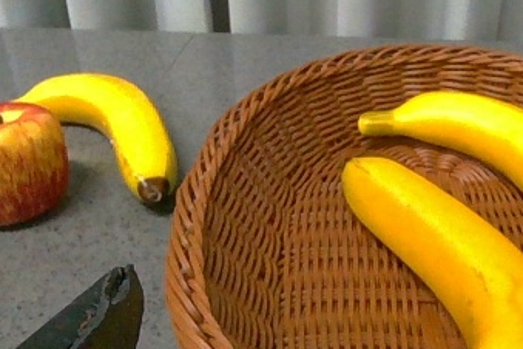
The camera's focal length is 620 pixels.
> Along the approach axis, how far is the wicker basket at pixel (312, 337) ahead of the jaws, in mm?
114 millimetres
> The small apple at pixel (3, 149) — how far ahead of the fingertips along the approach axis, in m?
0.213 metres
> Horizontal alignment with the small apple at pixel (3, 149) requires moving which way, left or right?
left
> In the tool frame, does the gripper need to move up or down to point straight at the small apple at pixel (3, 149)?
down
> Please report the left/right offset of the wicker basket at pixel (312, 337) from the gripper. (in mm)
12 millimetres left
